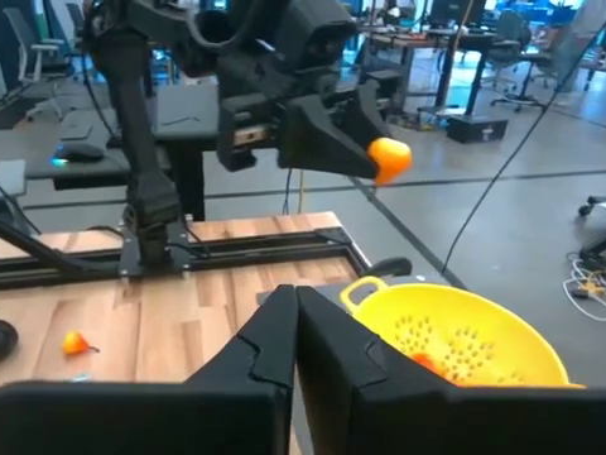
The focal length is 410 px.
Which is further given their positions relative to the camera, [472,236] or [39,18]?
[39,18]

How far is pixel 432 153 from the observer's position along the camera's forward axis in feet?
13.32

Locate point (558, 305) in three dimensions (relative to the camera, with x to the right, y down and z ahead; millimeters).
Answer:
(1266, 387, 2167)

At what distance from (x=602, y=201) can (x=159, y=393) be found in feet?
11.64

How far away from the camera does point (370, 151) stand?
309 millimetres

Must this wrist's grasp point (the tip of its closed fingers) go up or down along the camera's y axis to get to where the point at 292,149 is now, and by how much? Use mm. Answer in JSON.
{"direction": "up", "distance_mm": 81}

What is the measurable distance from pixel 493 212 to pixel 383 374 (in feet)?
10.65

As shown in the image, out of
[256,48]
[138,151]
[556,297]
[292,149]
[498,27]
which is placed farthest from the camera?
[498,27]

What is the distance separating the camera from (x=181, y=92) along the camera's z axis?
135.1cm

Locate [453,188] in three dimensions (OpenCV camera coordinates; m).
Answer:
(1.179, -0.304, 3.369)

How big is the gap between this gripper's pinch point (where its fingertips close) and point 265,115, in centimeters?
23.0

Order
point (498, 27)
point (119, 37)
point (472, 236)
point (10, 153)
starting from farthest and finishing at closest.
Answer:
point (498, 27), point (10, 153), point (472, 236), point (119, 37)

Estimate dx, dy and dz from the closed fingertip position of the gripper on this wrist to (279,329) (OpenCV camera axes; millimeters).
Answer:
(-4, 0, -32)

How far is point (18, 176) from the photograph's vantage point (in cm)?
119.4

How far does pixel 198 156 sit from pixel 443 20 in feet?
14.05

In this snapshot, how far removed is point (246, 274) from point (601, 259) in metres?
2.44

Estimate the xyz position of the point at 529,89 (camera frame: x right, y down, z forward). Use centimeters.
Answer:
(309.4, -190.2, 595.6)

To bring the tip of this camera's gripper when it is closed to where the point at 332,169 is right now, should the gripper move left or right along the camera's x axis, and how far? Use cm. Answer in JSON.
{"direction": "right", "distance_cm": 2.3}

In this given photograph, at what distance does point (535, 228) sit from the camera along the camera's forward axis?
9.423 ft

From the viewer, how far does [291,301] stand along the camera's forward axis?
92mm

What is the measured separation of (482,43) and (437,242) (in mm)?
2798

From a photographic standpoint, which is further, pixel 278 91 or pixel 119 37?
pixel 119 37

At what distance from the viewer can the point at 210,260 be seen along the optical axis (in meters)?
0.76

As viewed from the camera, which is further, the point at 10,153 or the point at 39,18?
the point at 39,18

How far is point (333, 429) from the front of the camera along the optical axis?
70 mm

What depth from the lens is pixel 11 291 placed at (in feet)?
2.14

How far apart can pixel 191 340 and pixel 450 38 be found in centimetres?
453.8
